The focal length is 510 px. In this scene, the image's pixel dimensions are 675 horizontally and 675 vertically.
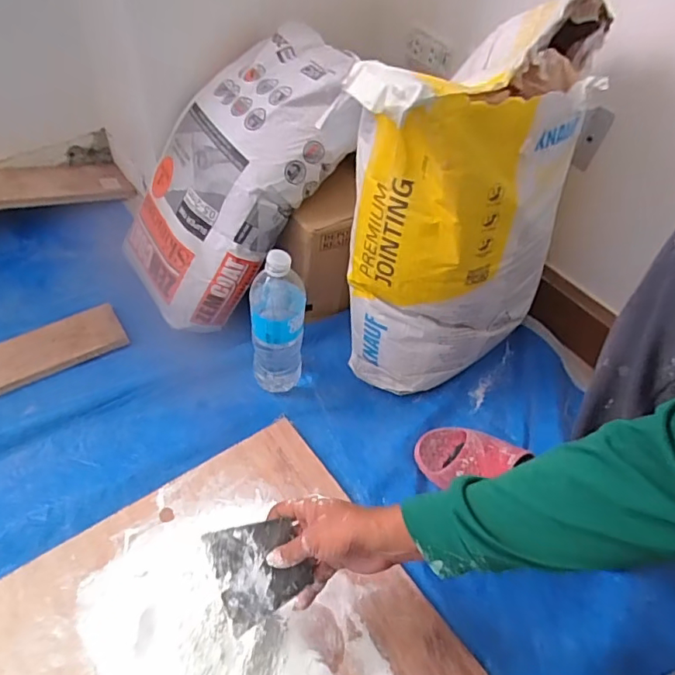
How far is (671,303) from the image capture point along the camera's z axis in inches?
18.38

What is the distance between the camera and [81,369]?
0.816m

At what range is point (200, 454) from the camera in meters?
0.739

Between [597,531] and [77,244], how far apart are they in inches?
40.53

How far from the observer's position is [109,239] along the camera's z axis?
3.477ft

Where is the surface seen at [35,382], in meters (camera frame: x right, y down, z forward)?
(-0.502, 0.075, 0.791)

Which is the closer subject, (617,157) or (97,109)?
(617,157)

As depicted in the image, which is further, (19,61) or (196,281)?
(19,61)

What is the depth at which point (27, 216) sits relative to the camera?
104.1 centimetres

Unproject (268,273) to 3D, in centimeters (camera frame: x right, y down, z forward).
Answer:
(-9.4, -8.2, 67.1)

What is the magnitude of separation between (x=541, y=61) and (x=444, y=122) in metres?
0.126

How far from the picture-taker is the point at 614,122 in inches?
31.32

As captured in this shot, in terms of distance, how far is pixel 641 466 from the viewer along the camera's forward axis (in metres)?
0.382

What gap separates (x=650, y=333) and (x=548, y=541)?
0.216m

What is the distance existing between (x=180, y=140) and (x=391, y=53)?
0.510 metres

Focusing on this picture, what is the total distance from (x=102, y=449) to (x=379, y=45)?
94.3 centimetres

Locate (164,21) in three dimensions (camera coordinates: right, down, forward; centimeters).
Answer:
(-31.5, -56.2, 93.4)

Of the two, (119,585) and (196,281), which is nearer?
(119,585)

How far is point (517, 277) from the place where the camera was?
0.735 meters

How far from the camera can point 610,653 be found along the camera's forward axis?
0.613m

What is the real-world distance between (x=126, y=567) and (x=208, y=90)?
739 mm

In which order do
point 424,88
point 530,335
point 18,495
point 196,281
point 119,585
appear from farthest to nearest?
point 530,335, point 196,281, point 18,495, point 119,585, point 424,88

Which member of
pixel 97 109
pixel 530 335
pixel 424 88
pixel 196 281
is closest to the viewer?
pixel 424 88
